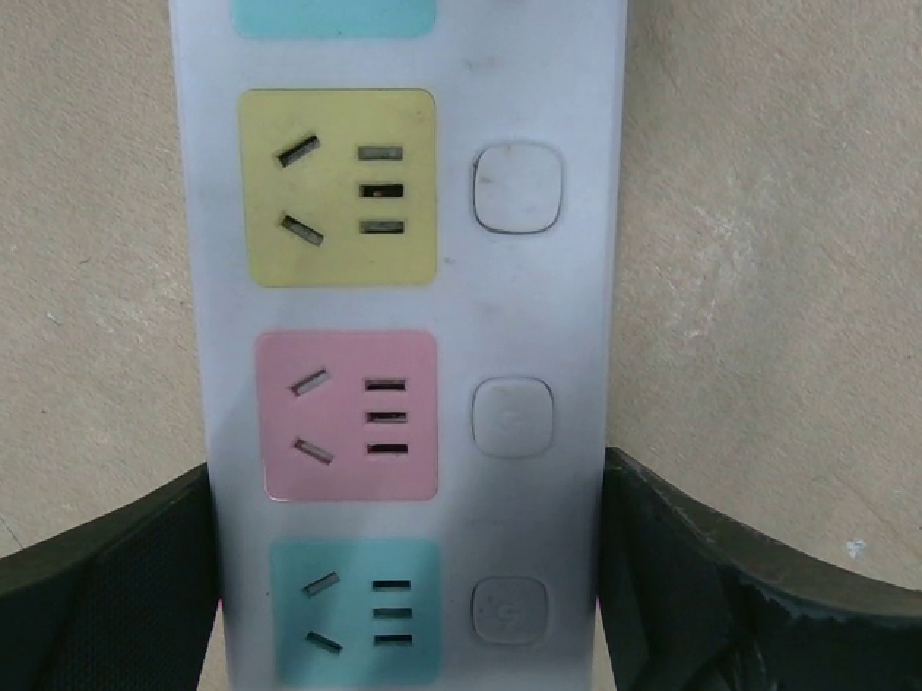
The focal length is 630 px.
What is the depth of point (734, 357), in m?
0.148
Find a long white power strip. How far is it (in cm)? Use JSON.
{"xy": [411, 323], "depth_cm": 11.5}
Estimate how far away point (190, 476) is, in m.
0.121
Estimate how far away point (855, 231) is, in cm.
14.2
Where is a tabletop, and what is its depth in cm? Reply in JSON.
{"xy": [2, 292], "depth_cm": 14.2}
